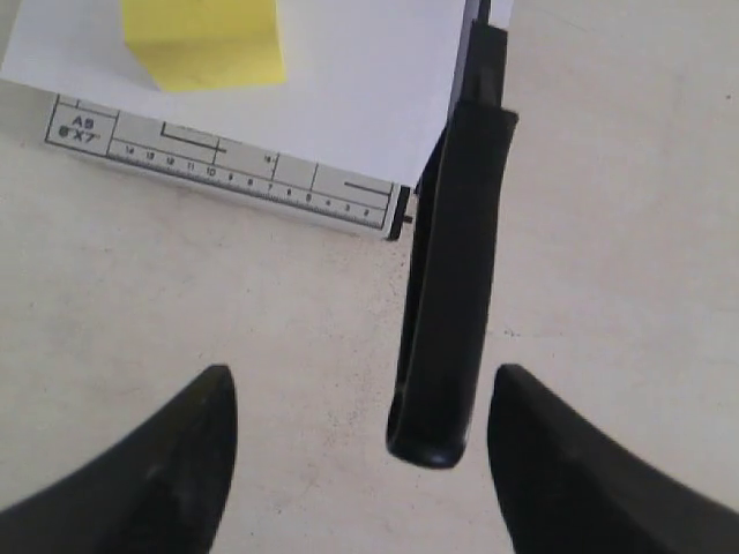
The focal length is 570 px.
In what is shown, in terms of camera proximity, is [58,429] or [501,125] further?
[58,429]

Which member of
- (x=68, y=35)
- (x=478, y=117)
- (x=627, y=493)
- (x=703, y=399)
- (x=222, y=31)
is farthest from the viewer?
(x=703, y=399)

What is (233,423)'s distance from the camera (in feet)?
0.375

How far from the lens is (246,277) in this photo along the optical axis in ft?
1.056

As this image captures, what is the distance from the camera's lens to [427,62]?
0.296 metres

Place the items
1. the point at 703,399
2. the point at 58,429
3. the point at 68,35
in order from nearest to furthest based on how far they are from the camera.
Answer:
the point at 68,35
the point at 58,429
the point at 703,399

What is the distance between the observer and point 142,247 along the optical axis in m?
0.320

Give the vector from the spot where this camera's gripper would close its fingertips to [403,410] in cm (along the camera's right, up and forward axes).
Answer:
(0.9, -0.7, 1.9)

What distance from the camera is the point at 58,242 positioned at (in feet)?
1.043

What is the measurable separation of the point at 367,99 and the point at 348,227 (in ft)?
0.219

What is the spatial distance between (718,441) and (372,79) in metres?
0.286

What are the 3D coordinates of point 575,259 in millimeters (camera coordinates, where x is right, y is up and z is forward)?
(122, -4, 334)

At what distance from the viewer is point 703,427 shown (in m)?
0.333

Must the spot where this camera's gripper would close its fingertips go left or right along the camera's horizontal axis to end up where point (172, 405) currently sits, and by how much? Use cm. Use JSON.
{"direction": "left", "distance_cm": 3.3}

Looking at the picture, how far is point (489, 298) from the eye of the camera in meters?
0.150

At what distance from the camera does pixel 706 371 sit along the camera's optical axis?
1.101ft

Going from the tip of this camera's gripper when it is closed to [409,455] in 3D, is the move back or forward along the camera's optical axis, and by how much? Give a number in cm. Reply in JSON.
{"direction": "forward", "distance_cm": 1.8}

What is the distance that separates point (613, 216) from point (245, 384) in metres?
0.234

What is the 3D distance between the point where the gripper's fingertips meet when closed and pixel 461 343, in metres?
0.033

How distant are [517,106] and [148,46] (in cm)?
20.6

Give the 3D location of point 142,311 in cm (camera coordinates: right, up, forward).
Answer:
(-12.5, -3.3, 31.8)

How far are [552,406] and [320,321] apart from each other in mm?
233

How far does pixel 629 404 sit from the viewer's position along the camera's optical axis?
1.087 ft

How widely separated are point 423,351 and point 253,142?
0.596ft

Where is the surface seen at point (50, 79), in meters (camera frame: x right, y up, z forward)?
(-0.157, 0.086, 0.283)

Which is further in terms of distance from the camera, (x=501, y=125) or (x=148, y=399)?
(x=148, y=399)
